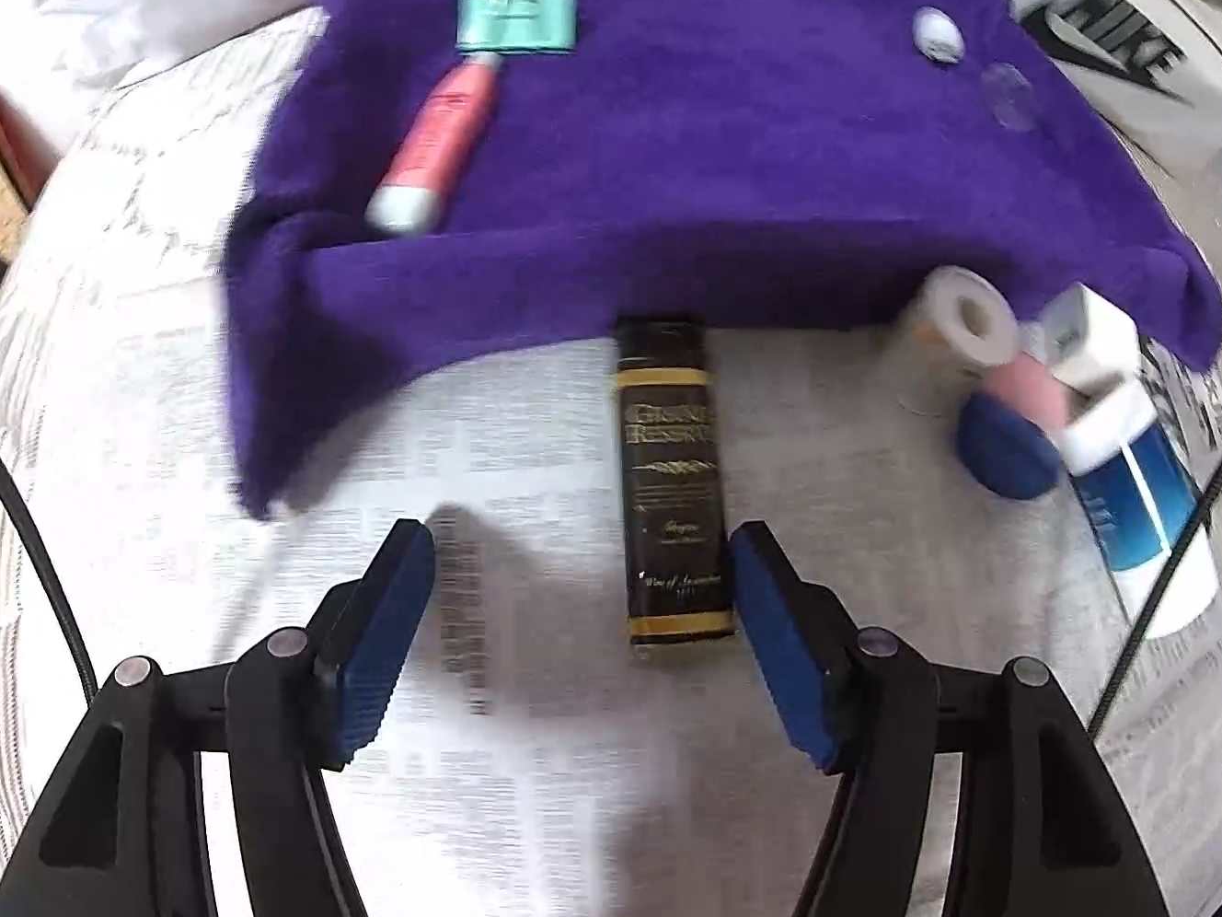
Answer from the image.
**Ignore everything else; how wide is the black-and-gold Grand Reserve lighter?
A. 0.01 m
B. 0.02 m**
B. 0.02 m

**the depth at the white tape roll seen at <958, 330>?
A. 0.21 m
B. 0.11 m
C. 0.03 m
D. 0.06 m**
B. 0.11 m

